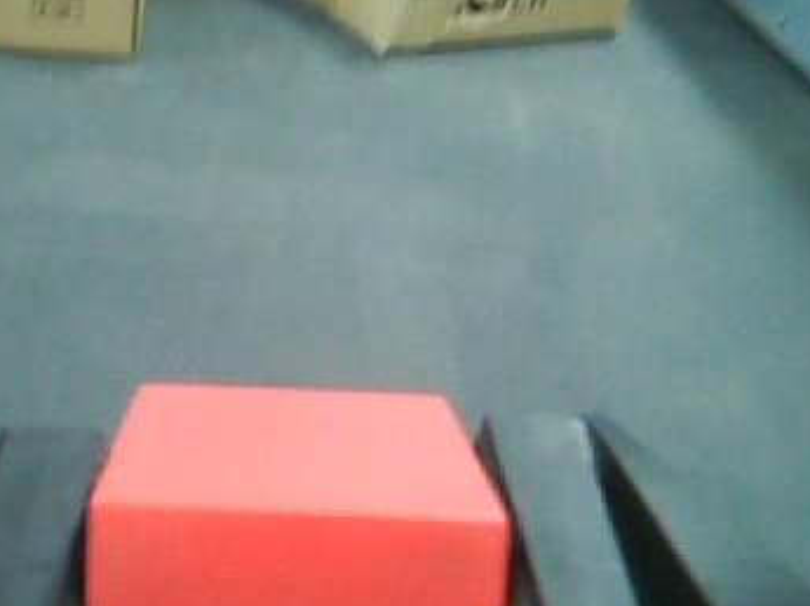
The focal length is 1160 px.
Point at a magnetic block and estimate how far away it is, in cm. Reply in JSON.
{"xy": [301, 548], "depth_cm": 9.0}
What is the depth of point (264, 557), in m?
0.090
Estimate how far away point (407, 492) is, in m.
0.093
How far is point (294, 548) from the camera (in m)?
0.090
